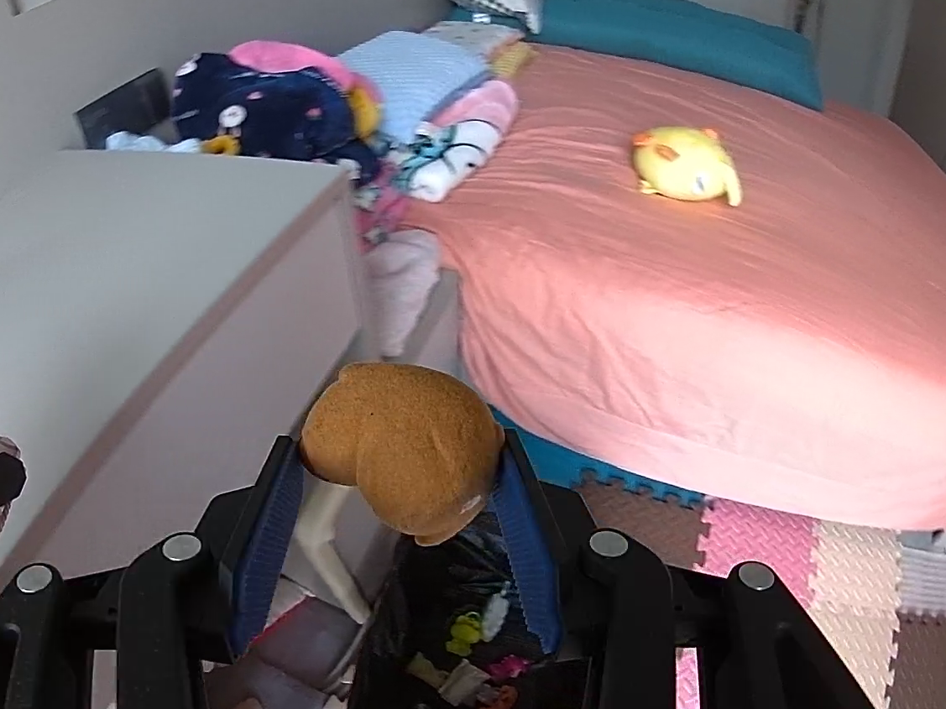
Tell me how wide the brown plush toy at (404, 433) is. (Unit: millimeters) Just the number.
42
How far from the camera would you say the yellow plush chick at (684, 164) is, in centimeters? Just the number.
79.0
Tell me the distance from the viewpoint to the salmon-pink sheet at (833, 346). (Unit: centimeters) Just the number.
58.1
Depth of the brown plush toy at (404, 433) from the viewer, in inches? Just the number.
4.1
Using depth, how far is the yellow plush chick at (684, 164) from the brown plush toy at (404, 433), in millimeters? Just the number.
910
